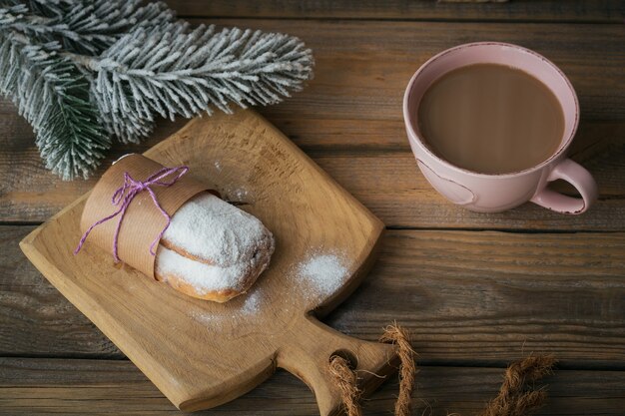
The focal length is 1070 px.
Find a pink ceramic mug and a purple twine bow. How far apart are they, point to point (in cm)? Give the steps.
Pink ceramic mug: at (513, 182), depth ≈ 62.0 cm
Purple twine bow: at (130, 196), depth ≈ 63.3 cm
Difference in the image plane ≈ 22.6 cm
Depth difference = 63.3 - 62.0 = 1.3 cm
Straight-line distance = sqrt(difference in the image plane^2 + depth difference^2) = sqrt(22.6^2 + 1.3^2) = 22.6 cm
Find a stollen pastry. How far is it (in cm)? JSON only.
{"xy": [213, 249], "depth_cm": 62.0}
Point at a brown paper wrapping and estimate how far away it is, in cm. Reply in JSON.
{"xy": [136, 211], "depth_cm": 63.2}
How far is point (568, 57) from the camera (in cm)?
74.3
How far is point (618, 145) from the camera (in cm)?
70.8
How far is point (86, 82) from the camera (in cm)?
70.1
